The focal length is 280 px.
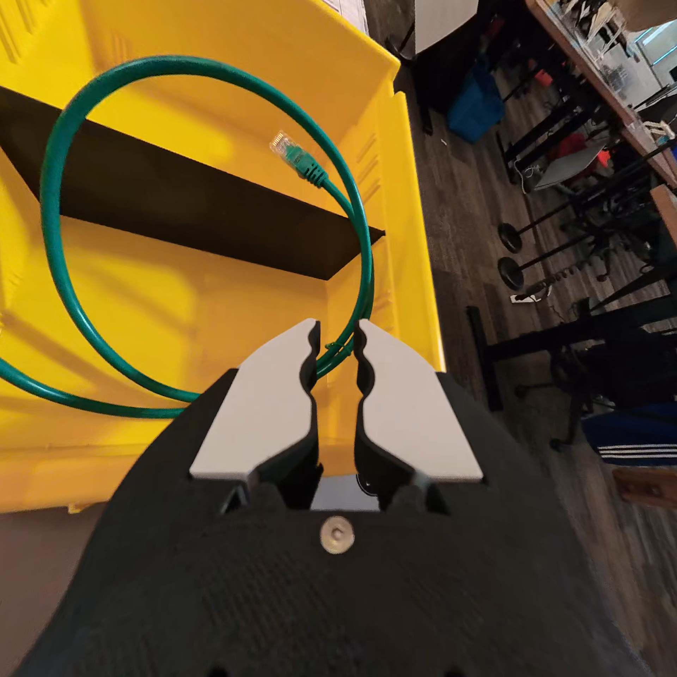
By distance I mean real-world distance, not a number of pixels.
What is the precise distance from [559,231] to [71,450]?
337.9 cm

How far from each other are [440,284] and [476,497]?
1.591 meters

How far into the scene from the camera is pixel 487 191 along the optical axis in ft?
6.951

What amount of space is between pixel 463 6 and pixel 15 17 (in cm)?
248.3

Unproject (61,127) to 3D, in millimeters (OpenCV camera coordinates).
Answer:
(-105, -80, 107)

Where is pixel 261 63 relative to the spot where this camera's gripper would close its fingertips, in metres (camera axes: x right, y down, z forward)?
(-0.056, -0.196, 0.064)

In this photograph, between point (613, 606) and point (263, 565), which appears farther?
point (613, 606)

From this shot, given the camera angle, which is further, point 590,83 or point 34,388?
point 590,83

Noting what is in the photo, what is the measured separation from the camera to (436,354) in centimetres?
14.7

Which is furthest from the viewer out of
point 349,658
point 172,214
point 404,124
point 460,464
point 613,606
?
point 613,606

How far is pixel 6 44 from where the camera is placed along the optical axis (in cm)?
12.6

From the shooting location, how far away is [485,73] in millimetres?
1977

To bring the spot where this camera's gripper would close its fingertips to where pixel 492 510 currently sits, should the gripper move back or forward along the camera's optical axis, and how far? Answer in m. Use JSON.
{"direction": "back", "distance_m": 0.087}

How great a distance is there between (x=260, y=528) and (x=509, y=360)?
186.8 centimetres

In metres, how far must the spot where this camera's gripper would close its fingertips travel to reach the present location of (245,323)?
0.088

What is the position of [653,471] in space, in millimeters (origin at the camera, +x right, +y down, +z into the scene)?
(1858, 782, 1673)

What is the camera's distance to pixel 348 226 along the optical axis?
0.186m

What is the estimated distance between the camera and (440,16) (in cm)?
174.8

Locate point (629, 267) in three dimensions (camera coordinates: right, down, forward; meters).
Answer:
(3.157, -0.766, 3.077)

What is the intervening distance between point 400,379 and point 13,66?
22.5cm

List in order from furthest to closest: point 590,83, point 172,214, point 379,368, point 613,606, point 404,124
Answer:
point 590,83, point 613,606, point 404,124, point 172,214, point 379,368

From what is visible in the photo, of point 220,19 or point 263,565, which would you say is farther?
point 220,19

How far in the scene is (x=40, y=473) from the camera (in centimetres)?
10.0

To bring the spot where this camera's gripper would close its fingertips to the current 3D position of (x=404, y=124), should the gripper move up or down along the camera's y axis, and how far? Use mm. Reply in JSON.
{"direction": "up", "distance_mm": 139}

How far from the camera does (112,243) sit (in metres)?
0.176

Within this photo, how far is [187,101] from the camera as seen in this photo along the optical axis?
0.742 feet

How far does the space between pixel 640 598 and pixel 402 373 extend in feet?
8.850
